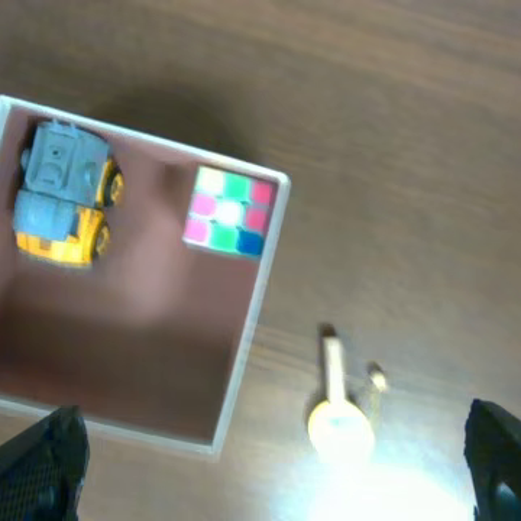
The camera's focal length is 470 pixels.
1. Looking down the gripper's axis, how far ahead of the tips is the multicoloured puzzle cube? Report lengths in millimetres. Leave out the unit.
258
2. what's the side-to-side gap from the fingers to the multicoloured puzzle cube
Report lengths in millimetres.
26 to the left
